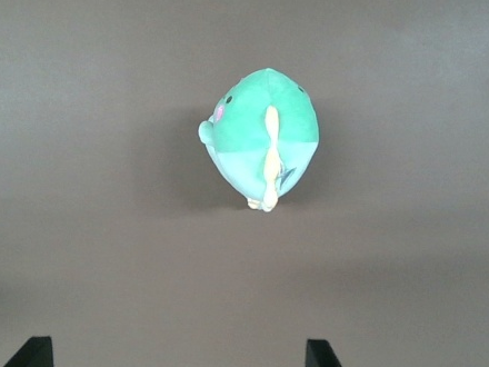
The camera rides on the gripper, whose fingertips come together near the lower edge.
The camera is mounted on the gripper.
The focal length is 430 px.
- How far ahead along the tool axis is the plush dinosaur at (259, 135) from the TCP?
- roughly 23.8 centimeters
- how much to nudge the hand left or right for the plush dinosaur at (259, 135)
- 5.6 centimeters right
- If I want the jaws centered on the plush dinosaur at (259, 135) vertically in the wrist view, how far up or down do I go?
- 8.5 centimeters up
